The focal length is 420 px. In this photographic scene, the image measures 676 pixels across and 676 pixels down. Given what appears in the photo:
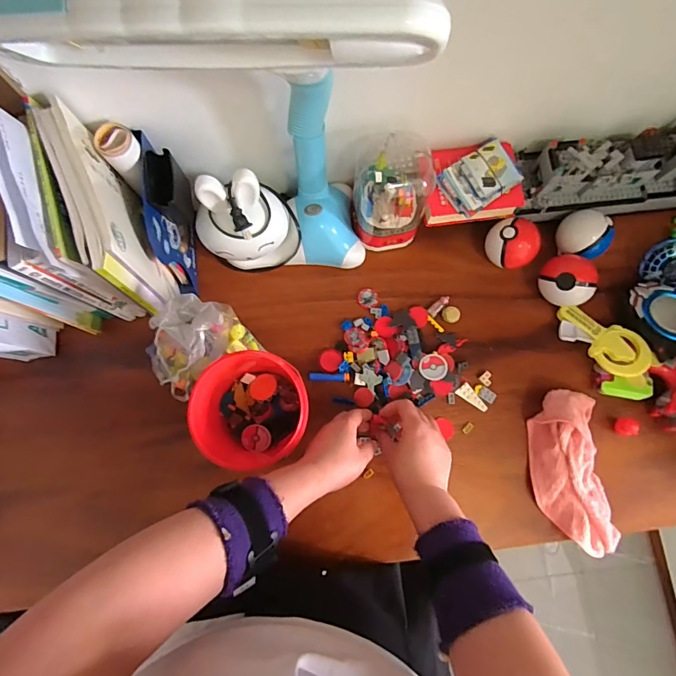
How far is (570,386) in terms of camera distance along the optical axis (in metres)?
0.62

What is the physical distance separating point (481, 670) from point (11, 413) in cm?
67.9

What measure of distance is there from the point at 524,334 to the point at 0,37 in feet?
2.13

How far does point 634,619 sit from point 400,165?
157.8 centimetres

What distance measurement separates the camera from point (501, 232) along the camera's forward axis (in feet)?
1.96

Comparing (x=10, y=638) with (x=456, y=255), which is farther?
(x=456, y=255)

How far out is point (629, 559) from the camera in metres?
1.34

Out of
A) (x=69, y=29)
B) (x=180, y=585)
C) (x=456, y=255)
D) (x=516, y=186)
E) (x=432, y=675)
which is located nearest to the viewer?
(x=69, y=29)

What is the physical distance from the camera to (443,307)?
2.075 feet

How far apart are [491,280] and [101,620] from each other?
1.965ft

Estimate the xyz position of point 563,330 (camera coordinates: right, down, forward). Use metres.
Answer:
(0.331, -0.011, 0.619)

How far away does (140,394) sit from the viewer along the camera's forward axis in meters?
0.62

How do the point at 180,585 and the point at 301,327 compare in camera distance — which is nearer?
the point at 180,585

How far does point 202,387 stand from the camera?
19.77 inches

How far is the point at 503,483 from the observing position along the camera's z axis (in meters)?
0.60

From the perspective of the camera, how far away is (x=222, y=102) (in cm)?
47.2

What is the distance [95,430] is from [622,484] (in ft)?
2.49

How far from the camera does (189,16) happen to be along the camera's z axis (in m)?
0.23

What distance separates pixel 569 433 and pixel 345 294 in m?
0.36

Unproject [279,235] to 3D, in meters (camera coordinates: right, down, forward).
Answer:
(-0.081, -0.143, 0.584)

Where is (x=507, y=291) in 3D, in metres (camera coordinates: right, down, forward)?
(0.260, -0.071, 0.643)

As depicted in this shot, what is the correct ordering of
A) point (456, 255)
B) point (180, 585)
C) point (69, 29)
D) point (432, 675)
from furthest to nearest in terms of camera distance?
1. point (456, 255)
2. point (432, 675)
3. point (180, 585)
4. point (69, 29)

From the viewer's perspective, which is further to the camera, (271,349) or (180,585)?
(271,349)
